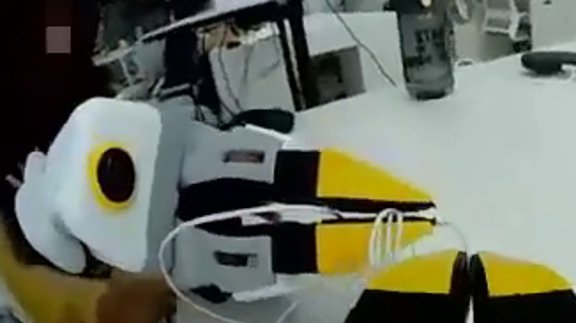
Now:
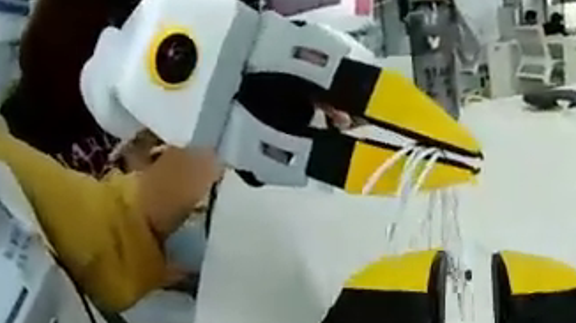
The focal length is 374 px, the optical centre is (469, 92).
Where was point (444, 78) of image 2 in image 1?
[436, 41]
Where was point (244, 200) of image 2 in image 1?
hidden
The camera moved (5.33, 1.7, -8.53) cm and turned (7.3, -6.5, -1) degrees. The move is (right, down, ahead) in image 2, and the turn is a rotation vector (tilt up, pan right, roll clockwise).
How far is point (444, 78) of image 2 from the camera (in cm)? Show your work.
Same point in image 1: (436, 41)
Lens distortion: small
Corrected for the turn = (436, 41) rotated by (-7.3, 6.5, 1) degrees = (479, 89)
Parallax in x = 479 - 444 = 35 px
Pixels from centre = 479 - 469 = 10 px
Depth = (focal length × move right - pixels from centre × move ahead) / parallax = (374 × 5.33 - 10 × (-8.53)) / 35 = (1993.42 - (-85.3)) / 35 = 2078.72 / 35 = 59.4 cm
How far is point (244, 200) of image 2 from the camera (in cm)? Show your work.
Same point in image 1: hidden, so can't triangulate
Estimated depth ≈ 32.8 cm
